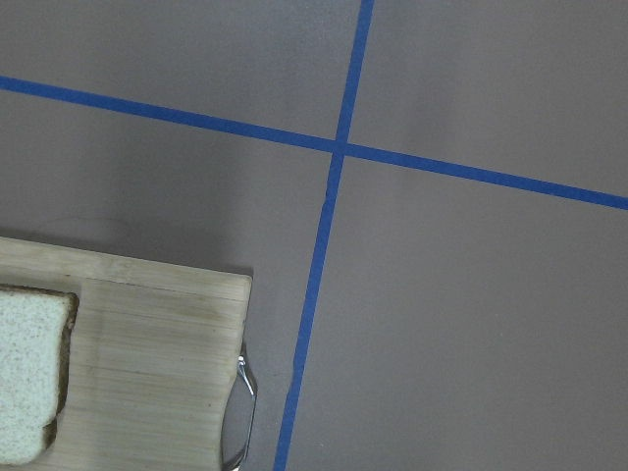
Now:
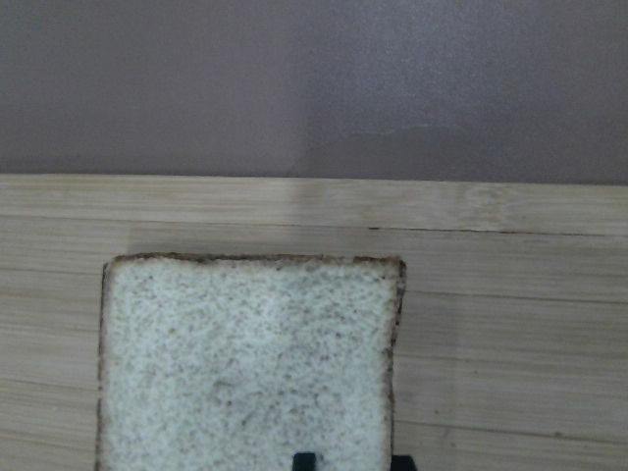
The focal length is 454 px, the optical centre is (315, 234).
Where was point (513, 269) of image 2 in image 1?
[129, 301]
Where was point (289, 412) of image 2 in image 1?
[13, 359]
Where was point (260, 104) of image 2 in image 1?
[19, 190]
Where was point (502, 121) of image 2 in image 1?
[149, 221]
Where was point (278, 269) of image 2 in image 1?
[11, 295]
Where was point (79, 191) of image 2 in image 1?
out of view
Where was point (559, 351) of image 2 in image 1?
[143, 338]
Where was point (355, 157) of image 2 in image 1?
[71, 229]
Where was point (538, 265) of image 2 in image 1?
[140, 300]
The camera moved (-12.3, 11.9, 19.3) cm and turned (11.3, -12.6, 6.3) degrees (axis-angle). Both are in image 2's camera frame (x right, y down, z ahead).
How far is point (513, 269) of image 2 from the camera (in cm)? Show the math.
Match in image 1: (129, 301)
Lens distortion: small
With the camera's turn undone = (129, 301) rotated by (-11.3, 12.6, -6.3) degrees = (244, 404)
Disparity in x = 244 − 513 = -269 px
Pixels from centre = 244 − 315 = -71 px
Depth = (focal length × move right − pixels from centre × move ahead) / disparity = (454 × (-12.3) − (-71) × 19.3) / (-269) = (-5584.2 − (-1370.3)) / (-269) = -4213.9 / (-269) = 15.7 cm
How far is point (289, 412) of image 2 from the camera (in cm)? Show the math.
Match in image 1: (13, 359)
Lens distortion: small
With the camera's turn undone = (13, 359) rotated by (-11.3, 12.6, -6.3) degrees = (142, 469)
Disparity in x = 142 − 289 = -147 px
Pixels from centre = 142 − 315 = -173 px
Depth = (focal length × move right − pixels from centre × move ahead) / disparity = (454 × (-12.3) − (-173) × 19.3) / (-147) = (-5584.2 − (-3338.9)) / (-147) = -2245.3 / (-147) = 15.3 cm
